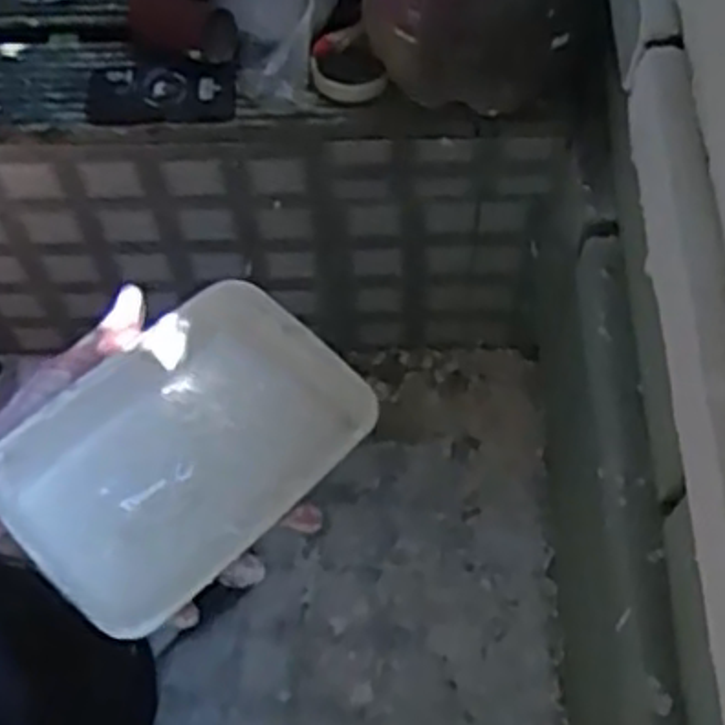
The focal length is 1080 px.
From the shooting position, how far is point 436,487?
5.195 feet

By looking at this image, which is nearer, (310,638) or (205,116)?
(205,116)

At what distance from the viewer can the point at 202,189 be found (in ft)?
4.239

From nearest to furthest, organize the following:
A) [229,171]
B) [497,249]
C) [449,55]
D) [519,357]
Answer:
[449,55] → [229,171] → [497,249] → [519,357]

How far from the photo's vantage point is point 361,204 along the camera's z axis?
1326mm

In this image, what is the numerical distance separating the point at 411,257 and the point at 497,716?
0.617 meters

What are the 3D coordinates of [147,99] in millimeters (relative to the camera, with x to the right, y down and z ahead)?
(-239, -292, 1198)

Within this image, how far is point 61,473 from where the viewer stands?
1.696ft

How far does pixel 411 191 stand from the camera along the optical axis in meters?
1.298

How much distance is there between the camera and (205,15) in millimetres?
1198

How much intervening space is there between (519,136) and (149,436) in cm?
79.5

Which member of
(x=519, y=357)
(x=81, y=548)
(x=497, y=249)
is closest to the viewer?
(x=81, y=548)

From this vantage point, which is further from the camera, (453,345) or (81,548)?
(453,345)

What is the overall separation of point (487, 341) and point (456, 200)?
1.194 feet

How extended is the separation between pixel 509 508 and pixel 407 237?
1.450 feet

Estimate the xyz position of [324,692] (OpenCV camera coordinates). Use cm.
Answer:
(-5.0, 44.3, 146.8)

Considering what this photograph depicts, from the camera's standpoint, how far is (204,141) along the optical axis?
1.216 meters

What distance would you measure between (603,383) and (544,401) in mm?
471

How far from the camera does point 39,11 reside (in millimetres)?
1258

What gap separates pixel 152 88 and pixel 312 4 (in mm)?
200

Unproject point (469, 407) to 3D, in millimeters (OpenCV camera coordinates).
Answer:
(161, 67, 1635)

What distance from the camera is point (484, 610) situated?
1.503 metres

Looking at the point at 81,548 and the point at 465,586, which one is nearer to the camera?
the point at 81,548
